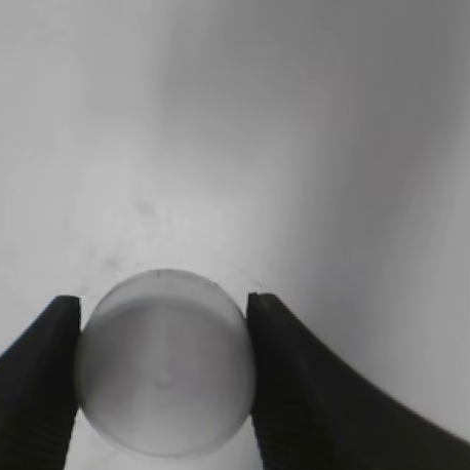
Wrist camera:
gripper opening for the round cap @ (164, 362) = 38 mm
the round cap @ (164, 362) depth = 106 mm
